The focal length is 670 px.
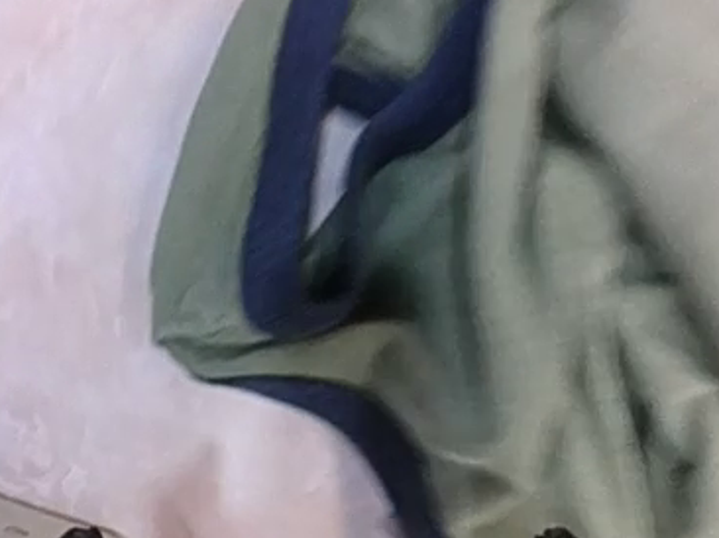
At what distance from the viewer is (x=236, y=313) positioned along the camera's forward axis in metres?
0.17

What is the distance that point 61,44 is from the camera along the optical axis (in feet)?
0.65

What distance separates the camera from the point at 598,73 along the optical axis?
0.527 feet

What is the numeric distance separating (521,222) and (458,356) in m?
0.04

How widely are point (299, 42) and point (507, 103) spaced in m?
0.06

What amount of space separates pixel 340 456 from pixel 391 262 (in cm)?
6.2

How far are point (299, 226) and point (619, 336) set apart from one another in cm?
9.0

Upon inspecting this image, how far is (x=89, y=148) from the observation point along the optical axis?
0.20m

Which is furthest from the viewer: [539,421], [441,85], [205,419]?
[205,419]

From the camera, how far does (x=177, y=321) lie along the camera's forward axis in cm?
17.3

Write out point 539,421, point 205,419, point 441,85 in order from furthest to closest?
point 205,419 > point 441,85 > point 539,421

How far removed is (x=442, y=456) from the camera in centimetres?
16.1

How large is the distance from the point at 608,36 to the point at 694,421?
0.342 ft

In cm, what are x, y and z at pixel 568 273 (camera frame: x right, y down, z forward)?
(5.3, 0.2, 16.5)

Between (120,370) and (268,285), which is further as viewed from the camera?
(120,370)

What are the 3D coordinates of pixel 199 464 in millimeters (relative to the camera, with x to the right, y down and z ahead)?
(-49, 61, 196)

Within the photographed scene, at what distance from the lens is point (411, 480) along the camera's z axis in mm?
170

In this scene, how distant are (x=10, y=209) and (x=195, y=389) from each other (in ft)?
0.28

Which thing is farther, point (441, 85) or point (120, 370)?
point (120, 370)

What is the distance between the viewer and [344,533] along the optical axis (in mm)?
193

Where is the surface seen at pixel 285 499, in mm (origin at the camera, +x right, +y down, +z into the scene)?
(-22, 70, 194)

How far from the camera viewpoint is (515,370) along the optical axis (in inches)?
5.95
